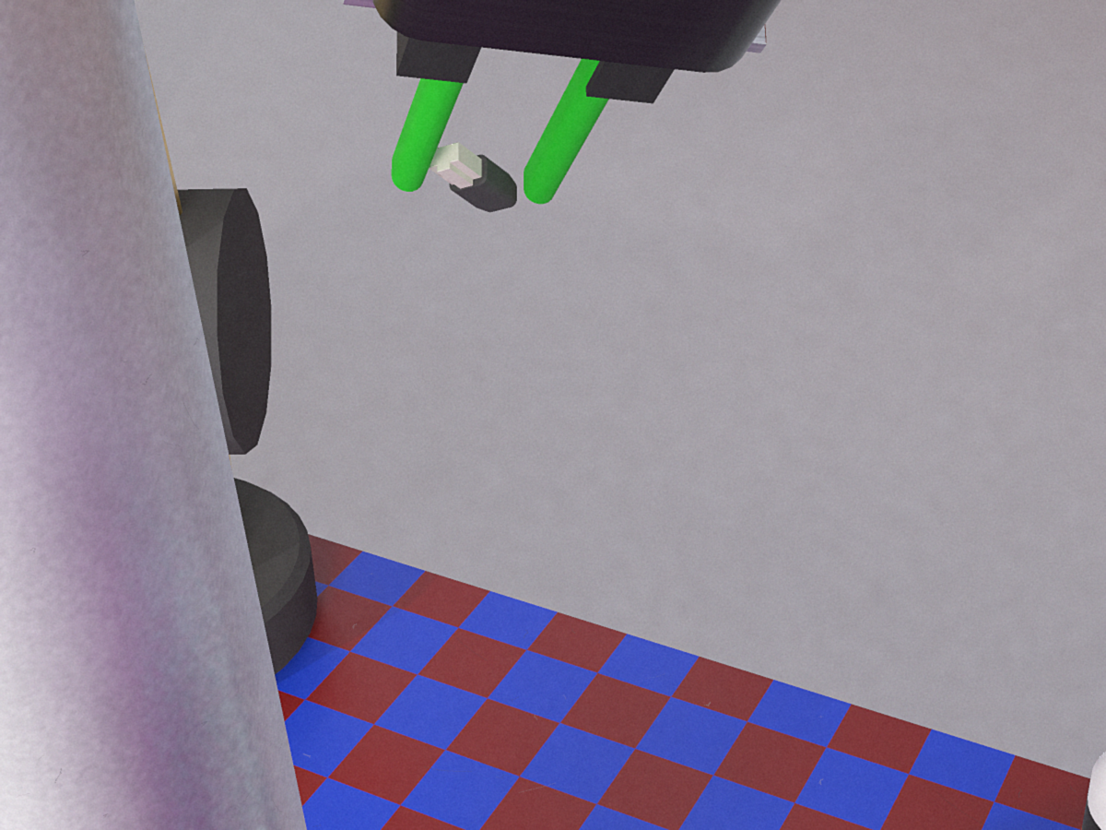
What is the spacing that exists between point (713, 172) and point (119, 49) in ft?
8.54

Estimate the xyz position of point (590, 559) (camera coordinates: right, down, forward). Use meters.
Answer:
(0.040, 0.153, 1.936)

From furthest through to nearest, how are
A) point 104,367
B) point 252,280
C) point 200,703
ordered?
point 252,280 > point 200,703 > point 104,367

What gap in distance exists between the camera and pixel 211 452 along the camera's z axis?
0.17 metres

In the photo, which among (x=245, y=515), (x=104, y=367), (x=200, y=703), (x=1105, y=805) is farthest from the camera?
(x=245, y=515)

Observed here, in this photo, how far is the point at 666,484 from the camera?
204.6 cm

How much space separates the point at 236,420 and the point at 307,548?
10.3cm

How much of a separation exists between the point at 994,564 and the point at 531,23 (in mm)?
1525

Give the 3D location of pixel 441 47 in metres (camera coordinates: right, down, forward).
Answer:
(-0.031, -0.104, 0.516)

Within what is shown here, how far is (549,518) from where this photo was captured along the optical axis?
1999 millimetres

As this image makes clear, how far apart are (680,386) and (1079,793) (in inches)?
61.77

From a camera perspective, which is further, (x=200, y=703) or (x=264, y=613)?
(x=264, y=613)

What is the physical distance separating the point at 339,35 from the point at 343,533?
1.48 m

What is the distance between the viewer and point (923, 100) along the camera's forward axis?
9.522ft

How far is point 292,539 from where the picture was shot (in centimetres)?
74.2

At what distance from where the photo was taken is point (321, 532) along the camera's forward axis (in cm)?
199.1

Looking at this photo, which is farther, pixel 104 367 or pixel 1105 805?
pixel 1105 805

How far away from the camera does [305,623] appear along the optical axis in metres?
0.73

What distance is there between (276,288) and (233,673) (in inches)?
90.94

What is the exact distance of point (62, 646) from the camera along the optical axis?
15.9 centimetres

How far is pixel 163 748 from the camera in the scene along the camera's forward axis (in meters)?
0.17

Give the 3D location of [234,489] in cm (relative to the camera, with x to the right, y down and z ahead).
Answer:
(-3.1, 0.7, 17.8)
